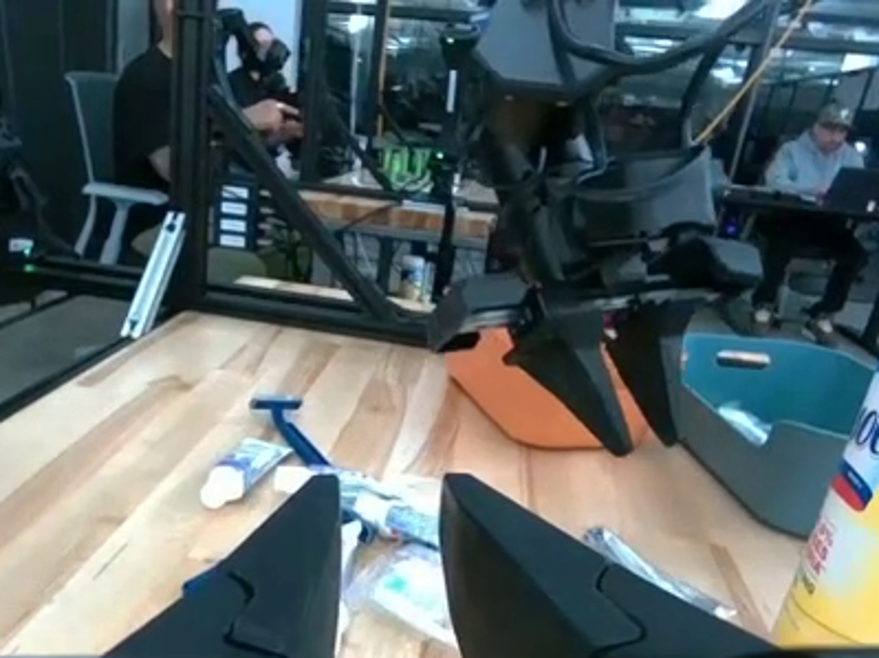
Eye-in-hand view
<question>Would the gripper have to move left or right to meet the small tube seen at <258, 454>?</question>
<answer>left</answer>
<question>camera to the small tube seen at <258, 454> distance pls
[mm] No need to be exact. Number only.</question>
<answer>471</answer>
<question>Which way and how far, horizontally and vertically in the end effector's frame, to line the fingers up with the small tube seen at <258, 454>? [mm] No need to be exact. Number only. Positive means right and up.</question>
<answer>(-60, -145)</answer>
